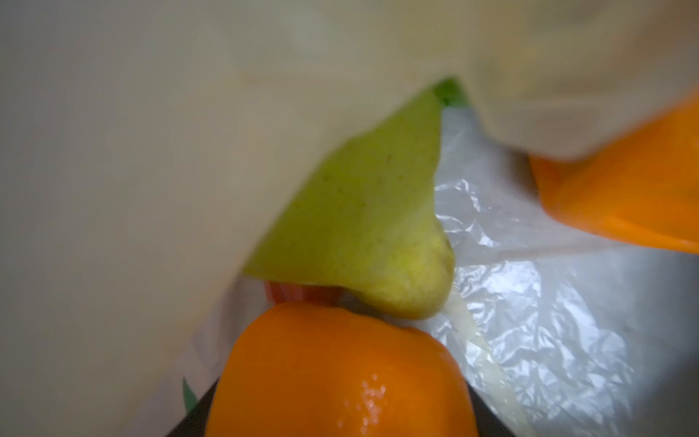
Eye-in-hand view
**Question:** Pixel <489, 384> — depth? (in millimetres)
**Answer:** 99

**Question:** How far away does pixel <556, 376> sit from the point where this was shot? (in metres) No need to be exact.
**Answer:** 0.10

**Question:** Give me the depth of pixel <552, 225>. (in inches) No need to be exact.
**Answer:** 4

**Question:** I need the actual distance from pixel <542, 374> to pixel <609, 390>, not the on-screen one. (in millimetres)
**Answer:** 22

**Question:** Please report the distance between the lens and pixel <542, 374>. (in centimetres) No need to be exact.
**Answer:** 10

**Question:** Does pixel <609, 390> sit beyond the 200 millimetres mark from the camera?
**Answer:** Nope

